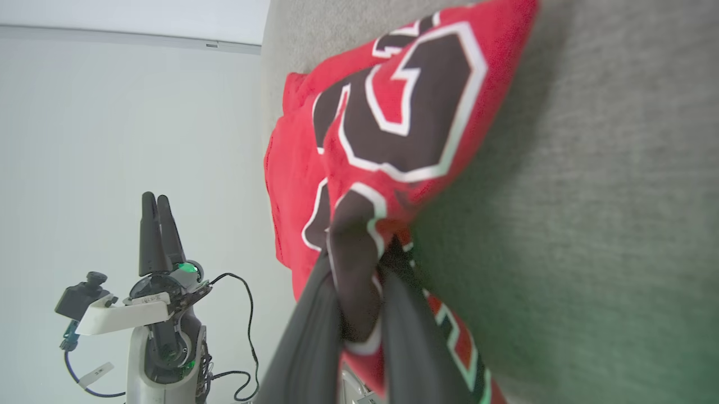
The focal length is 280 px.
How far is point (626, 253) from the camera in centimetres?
6.1

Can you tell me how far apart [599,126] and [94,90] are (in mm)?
1005

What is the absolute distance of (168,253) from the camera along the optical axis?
278mm

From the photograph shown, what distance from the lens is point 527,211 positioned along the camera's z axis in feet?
0.261

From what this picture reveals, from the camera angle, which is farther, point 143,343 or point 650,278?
point 143,343

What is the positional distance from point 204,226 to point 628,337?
87.8 centimetres

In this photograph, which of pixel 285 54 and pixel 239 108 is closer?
pixel 285 54

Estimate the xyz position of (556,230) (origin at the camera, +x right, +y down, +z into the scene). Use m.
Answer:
(0.055, 0.009, 0.074)

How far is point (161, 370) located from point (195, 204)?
0.602 m

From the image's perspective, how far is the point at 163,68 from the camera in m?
0.750

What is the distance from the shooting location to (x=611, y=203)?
0.062 meters

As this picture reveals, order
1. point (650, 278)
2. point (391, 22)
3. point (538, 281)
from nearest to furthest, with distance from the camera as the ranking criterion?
point (650, 278) < point (538, 281) < point (391, 22)

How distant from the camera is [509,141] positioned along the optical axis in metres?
0.080

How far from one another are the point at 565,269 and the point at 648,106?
44 millimetres

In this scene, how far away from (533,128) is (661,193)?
3.1cm

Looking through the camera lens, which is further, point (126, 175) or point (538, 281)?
point (126, 175)

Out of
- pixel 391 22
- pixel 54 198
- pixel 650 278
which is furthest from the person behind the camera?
pixel 54 198

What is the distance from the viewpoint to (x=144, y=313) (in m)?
0.238

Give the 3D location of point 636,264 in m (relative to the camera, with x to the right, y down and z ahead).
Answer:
(0.064, 0.015, 0.060)

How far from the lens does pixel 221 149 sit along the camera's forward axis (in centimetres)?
80.3

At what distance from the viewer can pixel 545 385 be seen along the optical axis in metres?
0.080

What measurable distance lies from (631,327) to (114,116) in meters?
0.986

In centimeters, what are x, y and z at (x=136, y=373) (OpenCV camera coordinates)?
(-21.2, 16.8, 25.1)
